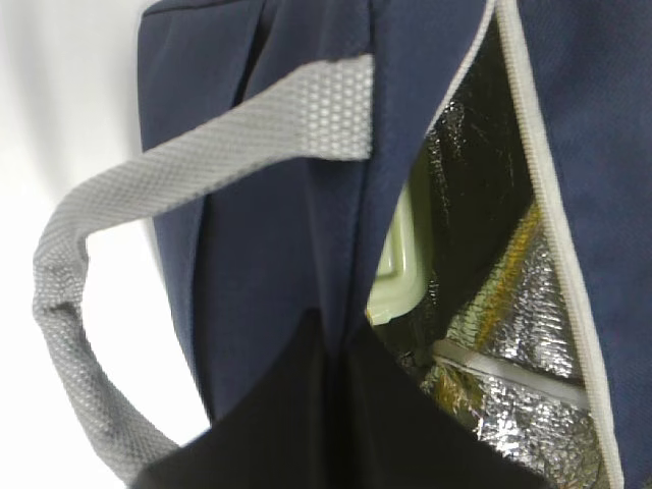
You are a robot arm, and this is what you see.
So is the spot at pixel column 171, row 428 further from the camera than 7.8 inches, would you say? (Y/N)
Y
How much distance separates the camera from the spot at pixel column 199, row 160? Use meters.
0.104
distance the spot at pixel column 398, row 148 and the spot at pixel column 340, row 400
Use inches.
2.0
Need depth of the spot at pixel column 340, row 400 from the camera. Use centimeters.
9.8
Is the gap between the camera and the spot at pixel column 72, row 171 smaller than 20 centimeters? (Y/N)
N
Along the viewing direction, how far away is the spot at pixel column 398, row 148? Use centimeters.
9.8
